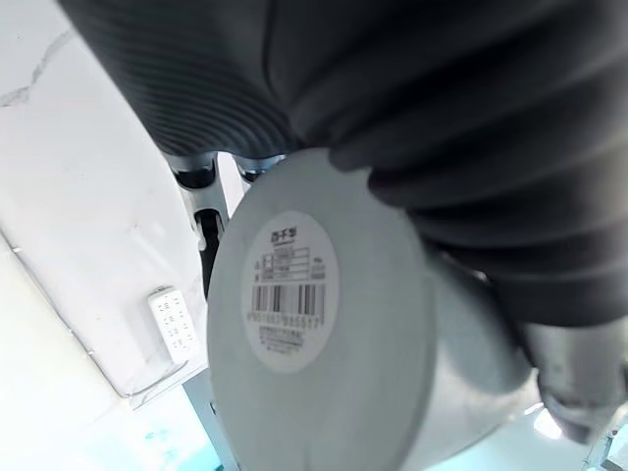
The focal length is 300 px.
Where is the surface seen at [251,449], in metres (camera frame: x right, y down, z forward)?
(-0.021, 0.059, 0.084)

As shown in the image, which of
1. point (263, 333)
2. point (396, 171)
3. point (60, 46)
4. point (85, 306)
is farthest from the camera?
point (85, 306)

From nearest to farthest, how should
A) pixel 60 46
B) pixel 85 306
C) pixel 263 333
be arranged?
pixel 263 333, pixel 60 46, pixel 85 306

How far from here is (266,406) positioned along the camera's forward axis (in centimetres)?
8.6

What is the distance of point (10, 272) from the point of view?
1.592ft

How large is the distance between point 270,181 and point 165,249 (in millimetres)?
649

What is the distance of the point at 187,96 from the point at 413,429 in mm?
95

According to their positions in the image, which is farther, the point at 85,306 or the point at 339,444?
the point at 85,306

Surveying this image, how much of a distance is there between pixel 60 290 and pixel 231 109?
67.3 centimetres

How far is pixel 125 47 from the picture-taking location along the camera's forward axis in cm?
6.4

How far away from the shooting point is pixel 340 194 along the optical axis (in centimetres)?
7.7

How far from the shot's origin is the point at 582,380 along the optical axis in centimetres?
6.8

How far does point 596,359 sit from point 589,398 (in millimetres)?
11

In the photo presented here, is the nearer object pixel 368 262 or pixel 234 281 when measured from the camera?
pixel 368 262

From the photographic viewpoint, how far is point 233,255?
0.102 meters

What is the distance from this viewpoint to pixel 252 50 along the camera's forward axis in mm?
61

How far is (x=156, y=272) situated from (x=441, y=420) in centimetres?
71.9

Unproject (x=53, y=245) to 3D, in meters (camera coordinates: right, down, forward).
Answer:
(-0.468, 0.005, 0.511)

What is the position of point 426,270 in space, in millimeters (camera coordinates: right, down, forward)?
(22, 6, 64)

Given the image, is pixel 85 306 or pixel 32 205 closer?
pixel 32 205

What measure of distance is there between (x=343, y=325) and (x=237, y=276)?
0.042 meters

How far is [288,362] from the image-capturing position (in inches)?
3.29

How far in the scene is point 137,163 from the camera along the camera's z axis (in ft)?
1.777
